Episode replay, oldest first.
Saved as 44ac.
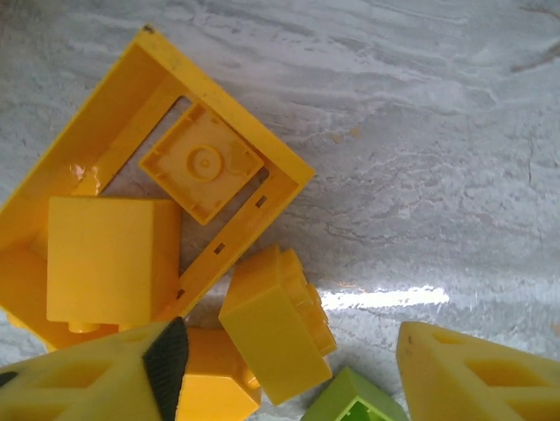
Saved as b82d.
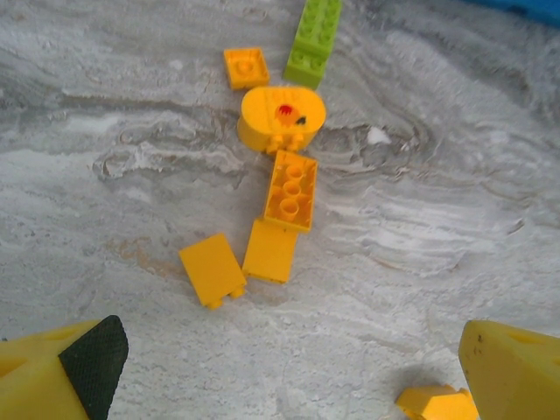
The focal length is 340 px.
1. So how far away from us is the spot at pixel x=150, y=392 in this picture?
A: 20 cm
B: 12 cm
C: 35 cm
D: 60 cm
A
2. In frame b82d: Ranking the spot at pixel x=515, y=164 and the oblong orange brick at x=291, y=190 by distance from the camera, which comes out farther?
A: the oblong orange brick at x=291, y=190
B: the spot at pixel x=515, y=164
B
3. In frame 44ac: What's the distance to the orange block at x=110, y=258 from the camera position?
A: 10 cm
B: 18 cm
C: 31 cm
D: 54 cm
A
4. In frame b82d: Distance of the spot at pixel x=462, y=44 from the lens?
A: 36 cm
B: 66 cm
A
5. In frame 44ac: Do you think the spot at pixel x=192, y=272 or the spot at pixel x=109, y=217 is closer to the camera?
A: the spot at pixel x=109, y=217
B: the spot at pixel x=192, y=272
A
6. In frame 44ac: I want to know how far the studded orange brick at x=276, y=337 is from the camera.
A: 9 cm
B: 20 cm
A
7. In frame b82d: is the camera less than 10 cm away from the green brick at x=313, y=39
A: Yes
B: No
B
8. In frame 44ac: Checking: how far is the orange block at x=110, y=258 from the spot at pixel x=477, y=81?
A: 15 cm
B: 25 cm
A
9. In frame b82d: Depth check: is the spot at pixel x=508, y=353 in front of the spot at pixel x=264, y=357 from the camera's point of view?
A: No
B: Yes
B
